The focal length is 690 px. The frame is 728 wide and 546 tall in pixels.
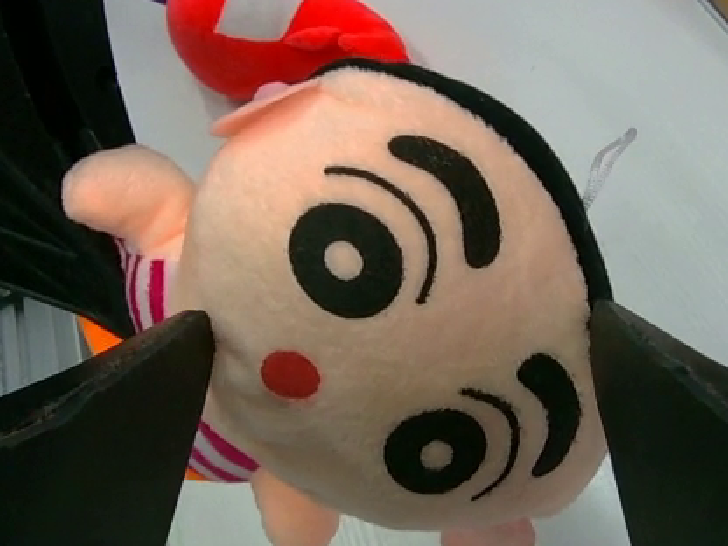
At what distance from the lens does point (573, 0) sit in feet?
1.663

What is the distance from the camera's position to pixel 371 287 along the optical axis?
139 mm

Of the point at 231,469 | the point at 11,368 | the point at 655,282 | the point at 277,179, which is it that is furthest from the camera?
the point at 11,368

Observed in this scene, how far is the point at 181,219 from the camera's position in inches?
7.47

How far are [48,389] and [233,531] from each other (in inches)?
13.06

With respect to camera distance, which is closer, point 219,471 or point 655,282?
point 219,471

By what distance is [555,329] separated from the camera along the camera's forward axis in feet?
0.456

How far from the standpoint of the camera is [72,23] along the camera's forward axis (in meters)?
0.198

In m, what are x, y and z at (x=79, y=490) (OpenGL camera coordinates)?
(-0.038, -0.029, -0.098)

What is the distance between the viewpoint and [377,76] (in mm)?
141

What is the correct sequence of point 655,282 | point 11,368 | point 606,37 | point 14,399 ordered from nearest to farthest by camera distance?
point 14,399 < point 655,282 < point 606,37 < point 11,368

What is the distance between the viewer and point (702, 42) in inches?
17.74

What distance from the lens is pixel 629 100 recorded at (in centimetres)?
45.0

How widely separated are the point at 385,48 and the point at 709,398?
419mm

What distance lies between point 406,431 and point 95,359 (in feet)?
0.213

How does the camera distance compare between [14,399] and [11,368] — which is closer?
[14,399]

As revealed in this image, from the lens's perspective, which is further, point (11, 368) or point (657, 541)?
point (11, 368)

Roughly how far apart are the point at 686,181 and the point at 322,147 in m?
0.345

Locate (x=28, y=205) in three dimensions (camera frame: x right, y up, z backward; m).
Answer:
(-0.098, 0.020, -0.210)

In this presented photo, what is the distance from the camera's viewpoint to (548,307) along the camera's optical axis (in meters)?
0.137

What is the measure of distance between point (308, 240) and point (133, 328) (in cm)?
10.0

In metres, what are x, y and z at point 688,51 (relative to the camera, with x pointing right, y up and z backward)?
(0.224, 0.153, -0.452)

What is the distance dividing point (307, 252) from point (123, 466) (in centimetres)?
5.0
